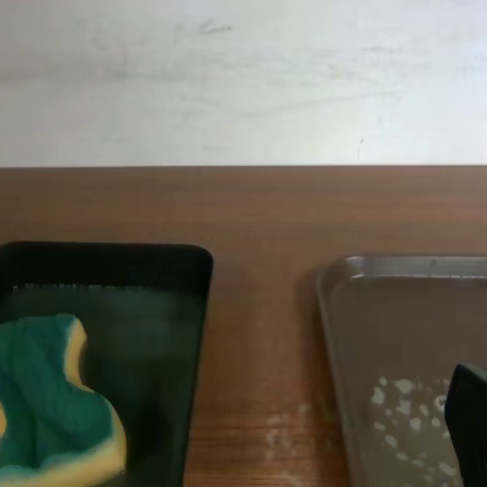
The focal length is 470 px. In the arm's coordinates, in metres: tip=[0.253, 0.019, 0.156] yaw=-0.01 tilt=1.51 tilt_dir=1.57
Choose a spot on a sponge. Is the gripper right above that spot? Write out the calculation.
Sponge: at (53, 420)
Spot straight below the gripper: below the picture
Error right in the picture ≈ -0.092 m
Error up in the picture ≈ 0.101 m
Picture right, in the arm's axes = (cos(yaw), sin(yaw)) = (cos(-0.01), sin(-0.01)) = (1.000, -0.010)
Picture up, in the arm's axes = (-sin(yaw), cos(yaw)) = (0.010, 1.000)
Move = error right * picture right + error up * picture up = -0.092 * (1.000, -0.010) + 0.101 * (0.010, 1.000) = (-0.091, 0.102) m
New position = tip + move = (0.253, 0.019) + (-0.091, 0.102) = (0.162, 0.121) m
Length of the move = sqrt((-0.091)^2 + 0.102^2) = 0.137 m
Lined up (within 0.02 m)? 0.137 >= 0.02, so no
